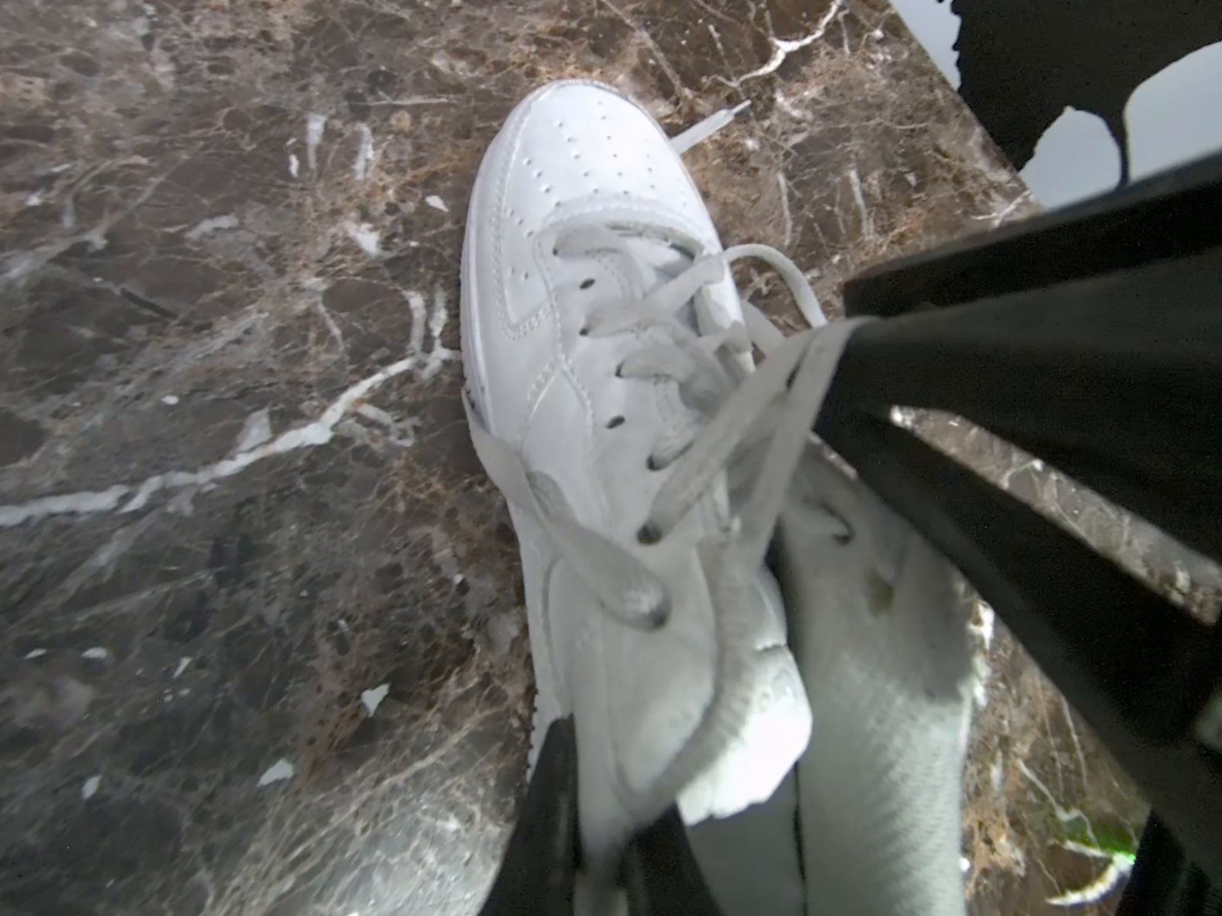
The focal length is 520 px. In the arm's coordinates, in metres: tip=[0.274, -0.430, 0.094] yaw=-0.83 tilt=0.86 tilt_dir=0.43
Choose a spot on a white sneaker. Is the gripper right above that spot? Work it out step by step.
White sneaker: at (619, 401)
Spot straight below the gripper: (506, 696)
Gap right in the image ≈ 0.003 m
Gap up in the image ≈ 0.058 m
Image right, in the arm's axes = (cos(yaw), sin(yaw)) = (cos(-0.83), sin(-0.83)) = (0.675, -0.738)
Image up, in the arm's axes = (-sin(yaw), cos(yaw)) = (0.738, 0.675)
Move = gap right · image right + gap up · image up = 0.003 · (0.675, -0.738) + 0.058 · (0.738, 0.675) = (0.045, 0.037) m
Target = tip + move = (0.274, -0.430) + (0.045, 0.037) = (0.319, -0.393) m
Distance to move = √(0.045² + 0.037²) = 0.058 m
Lined up (within 0.02 m)? 0.058 ≥ 0.02, so no
